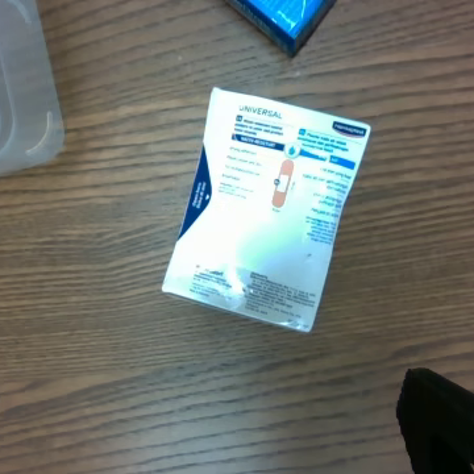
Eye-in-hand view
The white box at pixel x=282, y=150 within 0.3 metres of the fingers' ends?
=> Yes
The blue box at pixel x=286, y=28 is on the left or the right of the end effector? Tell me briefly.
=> The blue box at pixel x=286, y=28? right.
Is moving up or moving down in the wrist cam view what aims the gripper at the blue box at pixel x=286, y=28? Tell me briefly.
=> In the picture, up.
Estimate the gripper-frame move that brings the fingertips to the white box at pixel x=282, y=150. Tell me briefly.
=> Move 0.045 metres right, 0.022 metres up and 0.136 metres forward.
